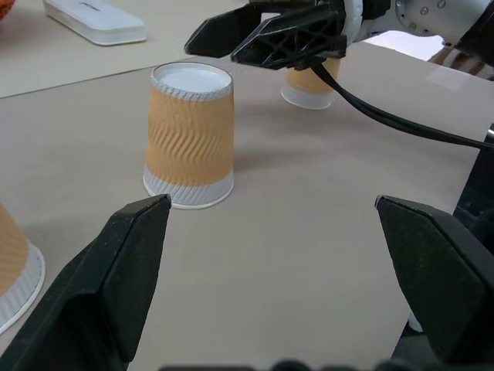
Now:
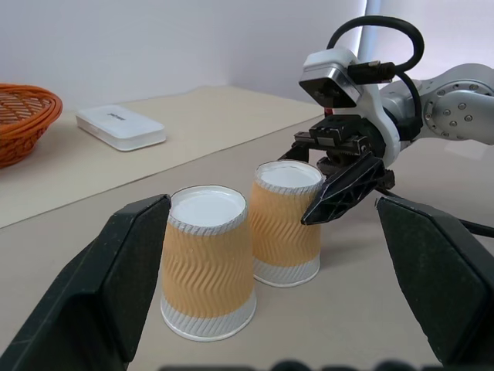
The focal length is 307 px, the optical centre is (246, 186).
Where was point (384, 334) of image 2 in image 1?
[345, 213]
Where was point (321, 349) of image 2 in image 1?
[289, 219]
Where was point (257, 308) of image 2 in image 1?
[234, 186]
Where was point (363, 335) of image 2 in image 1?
[326, 212]
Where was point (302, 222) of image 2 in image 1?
moved
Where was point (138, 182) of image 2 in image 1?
[117, 75]
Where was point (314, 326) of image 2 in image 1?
[285, 203]
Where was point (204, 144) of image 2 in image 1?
hidden
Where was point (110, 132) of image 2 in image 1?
[85, 22]
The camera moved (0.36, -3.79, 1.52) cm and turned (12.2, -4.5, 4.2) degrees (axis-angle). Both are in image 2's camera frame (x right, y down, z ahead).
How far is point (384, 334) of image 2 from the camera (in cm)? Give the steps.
In image 1: (345, 213)
Lens distortion: small
Corrected for the turn = (345, 213) rotated by (-12.2, 4.5, -4.2) degrees = (382, 274)
Disparity in y = 274 - 334 = -60 px
Pixels from centre = 274 - 186 = 88 px
Depth = (focal length * move down - pixels from centre * move ahead) / disparity = (307 * (-3.79) - 88 * 1.52) / (-60) = (-1163.53 - 133.76) / (-60) = -1297.29 / (-60) = 21.6 cm
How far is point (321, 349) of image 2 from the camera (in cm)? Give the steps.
In image 1: (289, 219)
Lens distortion: small
Corrected for the turn = (289, 219) rotated by (-12.2, 4.5, -4.2) degrees = (322, 284)
Disparity in y = 284 - 349 = -65 px
Pixels from centre = 284 - 186 = 98 px
Depth = (focal length * move down - pixels from centre * move ahead) / disparity = (307 * (-3.79) - 98 * 1.52) / (-65) = (-1163.53 - 148.96) / (-65) = -1312.49 / (-65) = 20.2 cm
